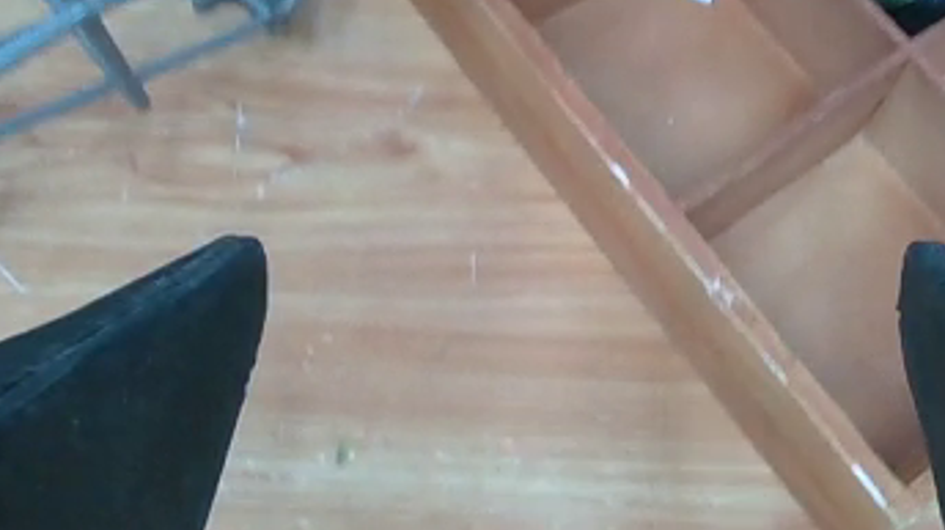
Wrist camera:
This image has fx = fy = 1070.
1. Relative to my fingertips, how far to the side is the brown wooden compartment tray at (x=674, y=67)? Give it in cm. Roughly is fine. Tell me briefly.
About 2 cm to the right, I think.
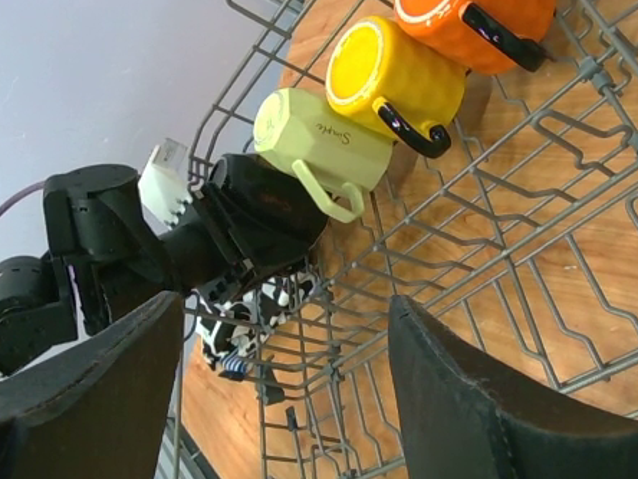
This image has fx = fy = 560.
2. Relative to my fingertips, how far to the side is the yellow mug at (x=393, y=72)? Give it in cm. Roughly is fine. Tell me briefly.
About 7 cm to the right, I think.
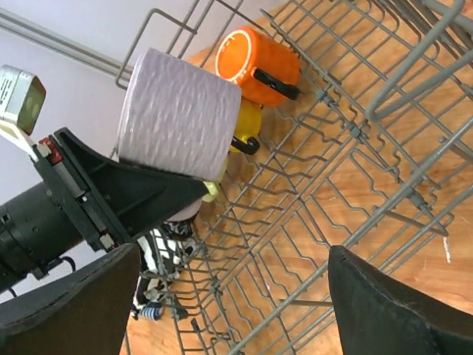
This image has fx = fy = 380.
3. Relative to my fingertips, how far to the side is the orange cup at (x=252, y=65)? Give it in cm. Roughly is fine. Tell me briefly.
About 1 cm to the right, I think.
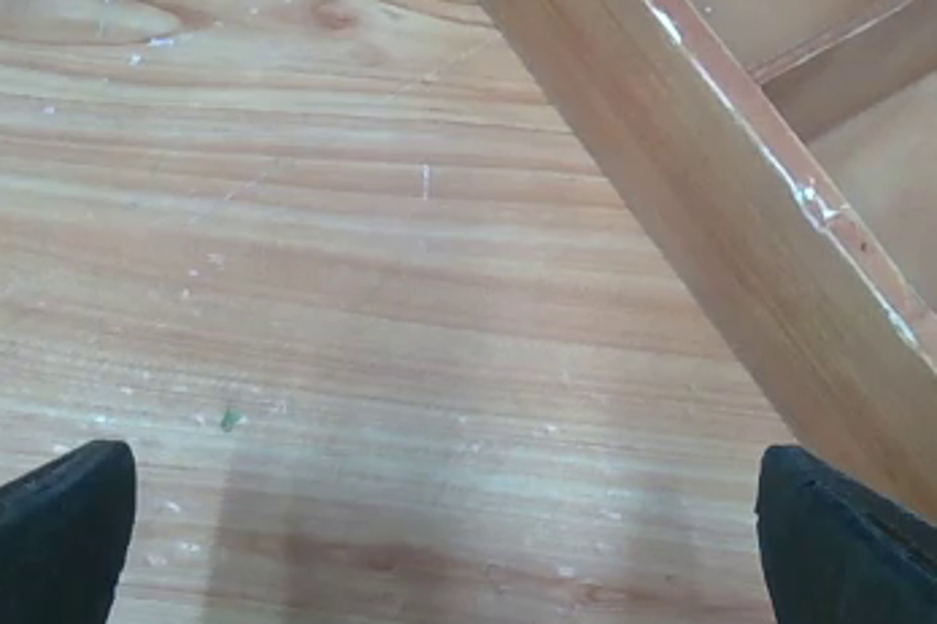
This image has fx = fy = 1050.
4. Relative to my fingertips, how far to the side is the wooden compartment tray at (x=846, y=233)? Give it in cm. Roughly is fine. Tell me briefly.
About 6 cm to the right, I think.
